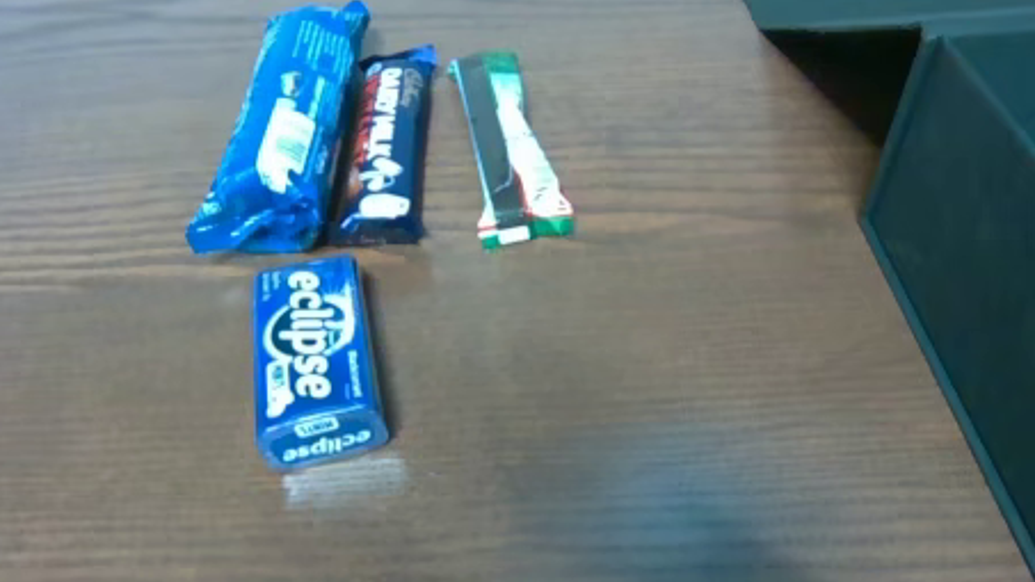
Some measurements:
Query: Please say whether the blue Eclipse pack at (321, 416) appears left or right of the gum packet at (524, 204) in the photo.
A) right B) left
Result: B)
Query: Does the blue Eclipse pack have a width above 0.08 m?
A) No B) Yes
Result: A)
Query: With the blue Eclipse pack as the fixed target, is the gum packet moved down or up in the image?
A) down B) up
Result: A)
